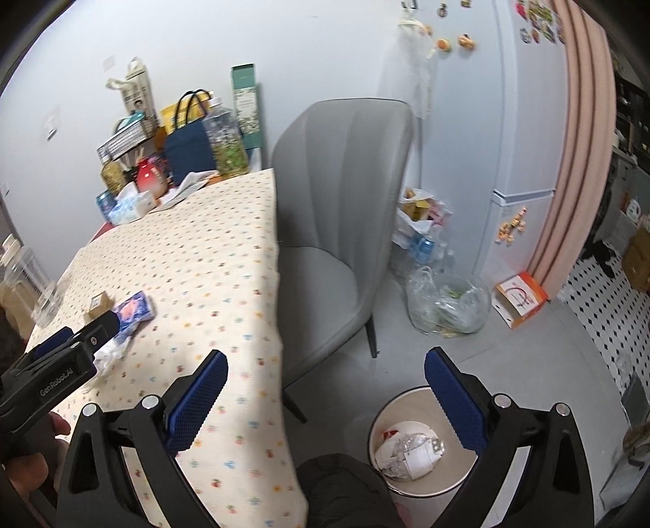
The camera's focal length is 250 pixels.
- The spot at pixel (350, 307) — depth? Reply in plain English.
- The spot at pixel (350, 307) has a depth from the camera of 61.9 centimetres.
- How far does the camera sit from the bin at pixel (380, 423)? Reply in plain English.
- The bin at pixel (380, 423) has a depth from the camera of 45.2 centimetres.
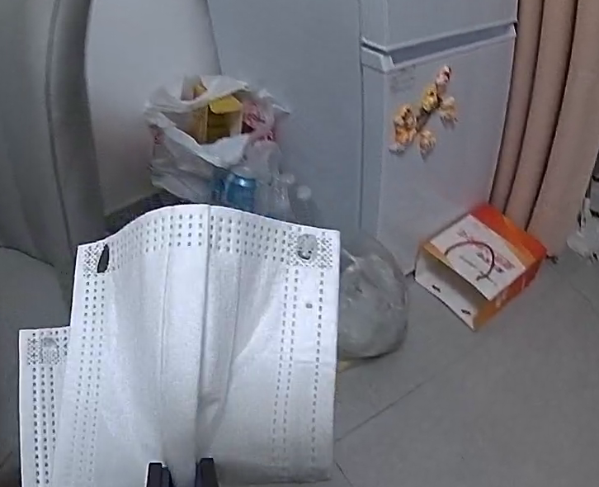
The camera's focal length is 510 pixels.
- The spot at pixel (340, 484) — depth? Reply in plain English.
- The spot at pixel (340, 484) has a depth from the camera of 83.8 centimetres.
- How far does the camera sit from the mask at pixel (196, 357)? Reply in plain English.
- The mask at pixel (196, 357) has a depth from the camera of 12.0 centimetres.
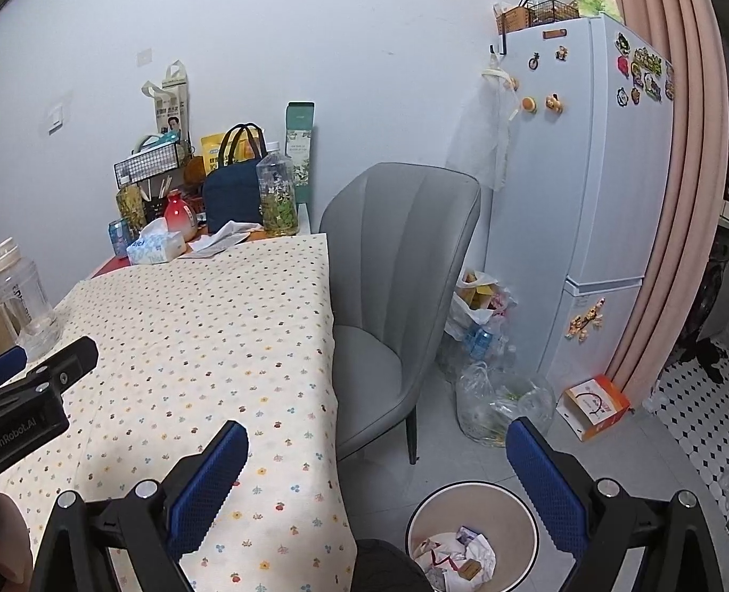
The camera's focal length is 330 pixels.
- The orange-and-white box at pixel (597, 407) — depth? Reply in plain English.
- The orange-and-white box at pixel (597, 407) has a depth from the camera of 98.6 centimetres.
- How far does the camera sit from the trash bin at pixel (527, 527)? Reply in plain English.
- The trash bin at pixel (527, 527) has a depth from the camera of 43.2 centimetres.
